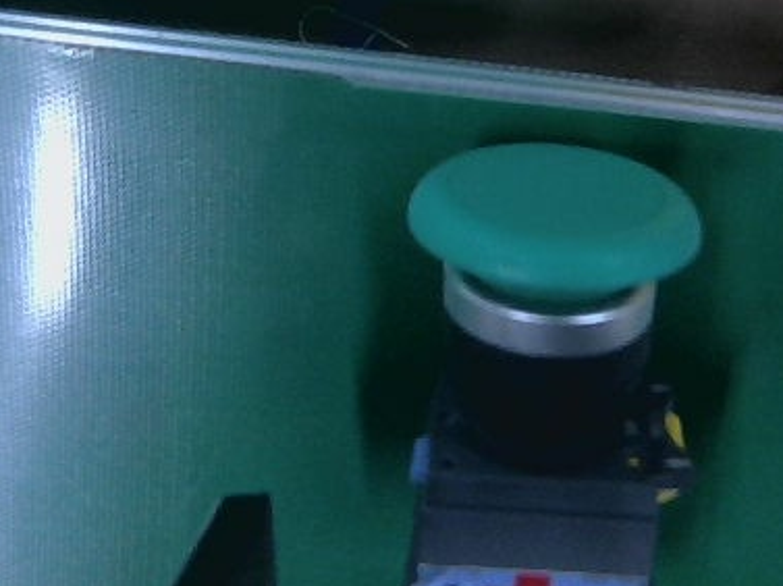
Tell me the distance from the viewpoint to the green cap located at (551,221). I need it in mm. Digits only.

131

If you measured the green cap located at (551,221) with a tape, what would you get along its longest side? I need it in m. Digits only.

0.040

